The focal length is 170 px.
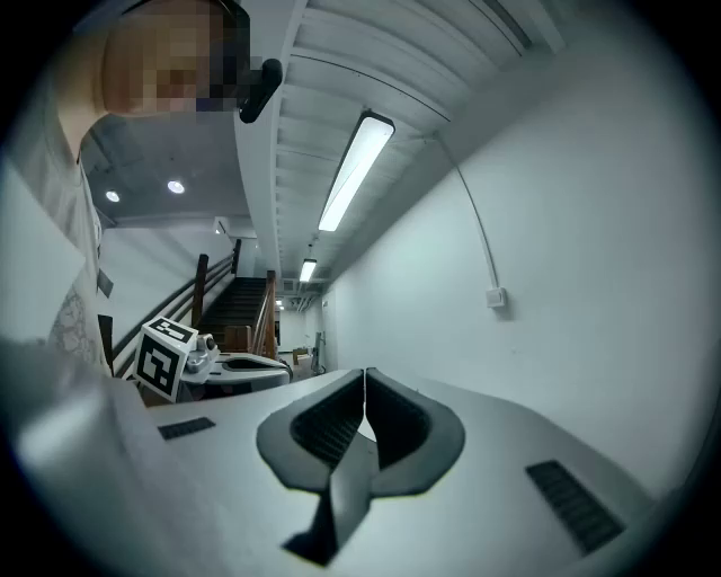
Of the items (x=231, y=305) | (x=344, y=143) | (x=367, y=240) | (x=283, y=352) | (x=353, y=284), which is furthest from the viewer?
(x=283, y=352)

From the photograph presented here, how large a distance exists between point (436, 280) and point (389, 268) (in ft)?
1.946

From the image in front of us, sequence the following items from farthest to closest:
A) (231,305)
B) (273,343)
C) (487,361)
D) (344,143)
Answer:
(231,305) > (273,343) > (344,143) > (487,361)

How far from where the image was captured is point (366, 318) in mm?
1994

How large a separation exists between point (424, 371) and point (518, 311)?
760 mm

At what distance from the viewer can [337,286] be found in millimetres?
3131

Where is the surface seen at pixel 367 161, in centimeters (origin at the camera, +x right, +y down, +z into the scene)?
(3.0, -75.3, 88.9)

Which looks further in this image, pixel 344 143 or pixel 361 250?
pixel 361 250

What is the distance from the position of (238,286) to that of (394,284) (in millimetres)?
4038

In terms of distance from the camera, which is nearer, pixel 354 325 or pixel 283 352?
pixel 354 325

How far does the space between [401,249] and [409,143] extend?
864 millimetres

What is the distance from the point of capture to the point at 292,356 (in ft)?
18.089

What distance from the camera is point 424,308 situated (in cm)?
115.2

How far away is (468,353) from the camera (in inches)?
31.81

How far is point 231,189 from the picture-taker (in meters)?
3.067

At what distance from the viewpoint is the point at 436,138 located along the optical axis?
0.953m

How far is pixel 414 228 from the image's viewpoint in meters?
1.256

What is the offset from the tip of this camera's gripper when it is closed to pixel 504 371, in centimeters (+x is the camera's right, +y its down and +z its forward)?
(66.4, 33.9, 50.3)

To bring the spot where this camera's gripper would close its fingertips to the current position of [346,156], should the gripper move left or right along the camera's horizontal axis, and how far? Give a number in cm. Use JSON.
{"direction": "left", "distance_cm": 8.7}

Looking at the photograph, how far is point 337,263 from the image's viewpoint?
3174mm

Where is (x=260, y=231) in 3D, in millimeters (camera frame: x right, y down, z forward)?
(-1149, -625, 1705)

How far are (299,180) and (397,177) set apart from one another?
0.913 meters

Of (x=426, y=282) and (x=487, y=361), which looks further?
(x=426, y=282)

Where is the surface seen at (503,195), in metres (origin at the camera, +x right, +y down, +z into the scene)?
(0.669, -0.437, 0.619)

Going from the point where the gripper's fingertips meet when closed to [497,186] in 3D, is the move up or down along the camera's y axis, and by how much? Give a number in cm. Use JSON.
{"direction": "up", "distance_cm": 54.9}

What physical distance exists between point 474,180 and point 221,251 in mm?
4944

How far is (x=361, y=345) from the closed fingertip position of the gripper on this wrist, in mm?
2131
